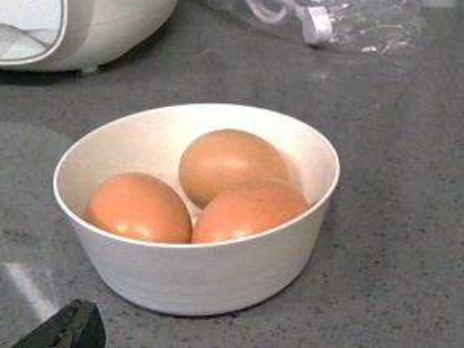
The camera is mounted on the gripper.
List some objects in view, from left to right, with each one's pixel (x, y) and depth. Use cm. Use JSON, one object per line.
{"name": "brown egg", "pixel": [138, 206], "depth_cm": 24.7}
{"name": "white bowl", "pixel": [218, 278], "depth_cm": 23.0}
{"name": "brown egg", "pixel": [218, 160], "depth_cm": 28.2}
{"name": "brown egg", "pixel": [250, 207], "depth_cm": 24.4}

